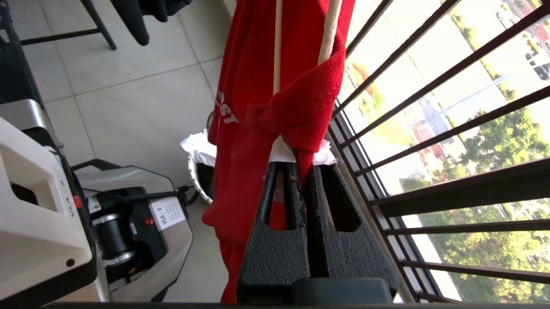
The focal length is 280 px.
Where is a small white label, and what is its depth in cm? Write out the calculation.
Position in the image: (169, 216)
Endpoints: (162, 198), (172, 225)
Span in the image = √((172 - 162)² + (225 - 198)²) = 29 px
Physical span ≈ 10.0 cm
Depth = focal length × physical span / span in the image = 280 × 10.0 / 29 = 96.6 cm
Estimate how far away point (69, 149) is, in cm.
116.6
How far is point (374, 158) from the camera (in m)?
1.031
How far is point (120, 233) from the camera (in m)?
0.923
